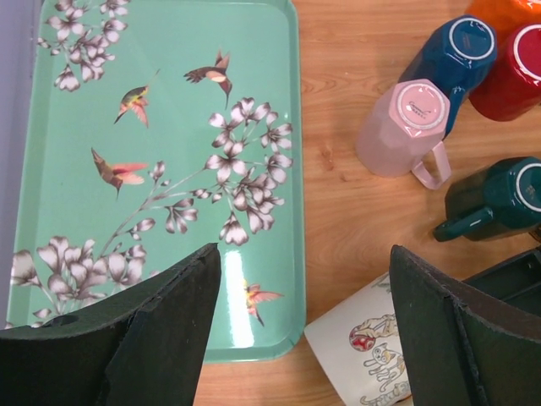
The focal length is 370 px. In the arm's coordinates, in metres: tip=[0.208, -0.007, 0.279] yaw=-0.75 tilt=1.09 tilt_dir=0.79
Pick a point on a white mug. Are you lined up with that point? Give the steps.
White mug: at (352, 336)
Where the gripper would land if it went straight down: (290, 269)
Offset right in the picture ≈ 0.054 m
Offset up in the picture ≈ -0.061 m
Picture right, in the arm's axes = (cos(yaw), sin(yaw)) = (cos(-0.75), sin(-0.75)) = (0.732, -0.682)
Picture up, in the arm's axes = (-sin(yaw), cos(yaw)) = (0.682, 0.732)
Move = offset right * picture right + offset up * picture up = 0.054 * (0.732, -0.682) + (-0.061) * (0.682, 0.732) = (-0.002, -0.081) m
New position = tip + move = (0.208, -0.007) + (-0.002, -0.081) = (0.206, -0.088) m
Distance to move = sqrt((-0.002)^2 + (-0.081)^2) = 0.081 m
Lined up (within 0.02 m)? 0.081 >= 0.02, so no
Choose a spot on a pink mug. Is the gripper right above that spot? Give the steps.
Pink mug: at (401, 135)
Where the gripper would land if it went straight down: (290, 269)
Offset right in the picture ≈ 0.102 m
Offset up in the picture ≈ 0.125 m
Picture right, in the arm's axes = (cos(yaw), sin(yaw)) = (cos(-0.75), sin(-0.75)) = (0.732, -0.682)
Picture up, in the arm's axes = (-sin(yaw), cos(yaw)) = (0.682, 0.732)
Move = offset right * picture right + offset up * picture up = 0.102 * (0.732, -0.682) + 0.125 * (0.682, 0.732) = (0.160, 0.022) m
New position = tip + move = (0.208, -0.007) + (0.160, 0.022) = (0.368, 0.015) m
Distance to move = sqrt(0.160^2 + 0.022^2) = 0.162 m
Lined up (within 0.02 m)? 0.162 >= 0.02, so no
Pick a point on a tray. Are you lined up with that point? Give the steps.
Tray: at (147, 185)
Where the gripper would land if it went straight down: (290, 269)
Offset right in the picture ≈ -0.167 m
Offset up in the picture ≈ 0.092 m
Picture right, in the arm's axes = (cos(yaw), sin(yaw)) = (cos(-0.75), sin(-0.75)) = (0.732, -0.682)
Picture up, in the arm's axes = (-sin(yaw), cos(yaw)) = (0.682, 0.732)
Move = offset right * picture right + offset up * picture up = -0.167 * (0.732, -0.682) + 0.092 * (0.682, 0.732) = (-0.059, 0.181) m
New position = tip + move = (0.208, -0.007) + (-0.059, 0.181) = (0.149, 0.174) m
Distance to move = sqrt((-0.059)^2 + 0.181^2) = 0.190 m
Lined up (within 0.02 m)? 0.190 >= 0.02, so no
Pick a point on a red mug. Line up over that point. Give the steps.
Red mug: at (533, 68)
Where the gripper would land if it went straight down: (290, 269)
Offset right in the picture ≈ 0.258 m
Offset up in the picture ≈ 0.217 m
Picture right, in the arm's axes = (cos(yaw), sin(yaw)) = (cos(-0.75), sin(-0.75)) = (0.732, -0.682)
Picture up, in the arm's axes = (-sin(yaw), cos(yaw)) = (0.682, 0.732)
Move = offset right * picture right + offset up * picture up = 0.258 * (0.732, -0.682) + 0.217 * (0.682, 0.732) = (0.337, -0.017) m
New position = tip + move = (0.208, -0.007) + (0.337, -0.017) = (0.545, -0.024) m
Distance to move = sqrt(0.337^2 + (-0.017)^2) = 0.337 m
Lined up before the move (within 0.02 m)? 0.337 >= 0.02, so no
